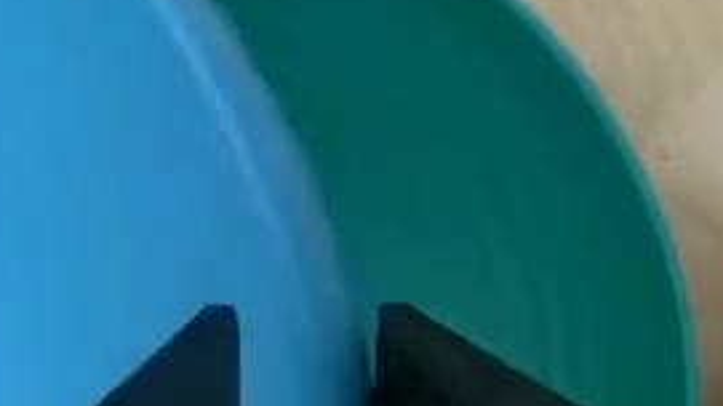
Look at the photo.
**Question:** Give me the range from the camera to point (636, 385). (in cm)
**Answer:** 20.7 cm

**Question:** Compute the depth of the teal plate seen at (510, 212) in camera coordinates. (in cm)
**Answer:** 21.1 cm

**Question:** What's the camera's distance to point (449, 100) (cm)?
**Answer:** 20.4 cm

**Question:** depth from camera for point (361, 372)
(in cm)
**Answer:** 10.7 cm

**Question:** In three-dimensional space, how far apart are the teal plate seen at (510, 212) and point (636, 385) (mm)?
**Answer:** 47 mm

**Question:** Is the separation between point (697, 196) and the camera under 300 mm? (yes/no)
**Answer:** yes

